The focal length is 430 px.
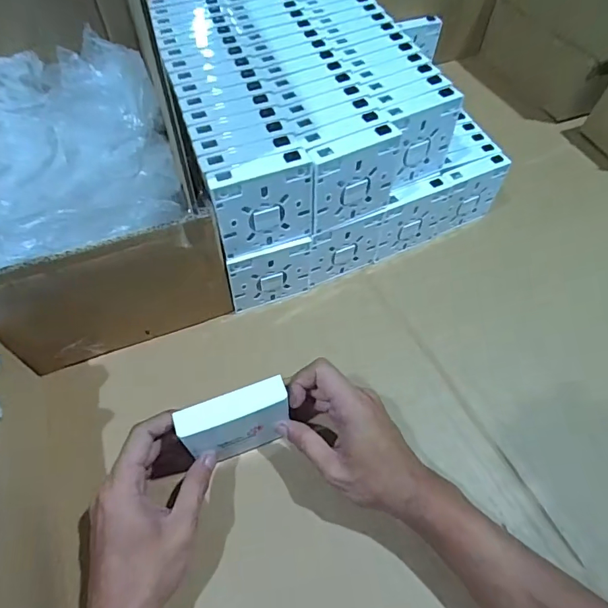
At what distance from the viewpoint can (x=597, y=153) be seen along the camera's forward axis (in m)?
0.631

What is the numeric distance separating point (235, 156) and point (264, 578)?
0.340 m

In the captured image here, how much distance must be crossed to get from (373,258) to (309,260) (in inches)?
3.93

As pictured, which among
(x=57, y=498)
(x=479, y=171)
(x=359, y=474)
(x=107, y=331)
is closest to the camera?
(x=359, y=474)

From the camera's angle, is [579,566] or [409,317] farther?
[409,317]

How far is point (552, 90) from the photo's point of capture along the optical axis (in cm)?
67.0

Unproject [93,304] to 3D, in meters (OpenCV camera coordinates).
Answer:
(-0.187, 0.001, 0.381)

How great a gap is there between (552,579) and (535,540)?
67 mm

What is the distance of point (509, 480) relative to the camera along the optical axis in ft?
1.273

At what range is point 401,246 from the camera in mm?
518

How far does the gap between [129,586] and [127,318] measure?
0.732 feet

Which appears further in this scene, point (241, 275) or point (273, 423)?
point (241, 275)

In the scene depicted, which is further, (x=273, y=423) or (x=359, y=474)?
(x=273, y=423)

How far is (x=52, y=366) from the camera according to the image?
0.419m

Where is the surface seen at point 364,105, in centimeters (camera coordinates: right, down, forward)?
(5.5, -18.2, 39.3)

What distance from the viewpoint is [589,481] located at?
384mm

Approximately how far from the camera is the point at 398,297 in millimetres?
498

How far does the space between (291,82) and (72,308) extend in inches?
11.45

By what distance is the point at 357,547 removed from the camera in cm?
35.0

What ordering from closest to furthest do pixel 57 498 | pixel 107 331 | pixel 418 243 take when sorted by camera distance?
pixel 57 498
pixel 107 331
pixel 418 243

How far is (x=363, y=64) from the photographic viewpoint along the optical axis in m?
0.434

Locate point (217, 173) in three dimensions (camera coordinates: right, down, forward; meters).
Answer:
(-0.068, -0.104, 0.342)

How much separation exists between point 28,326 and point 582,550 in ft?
1.644
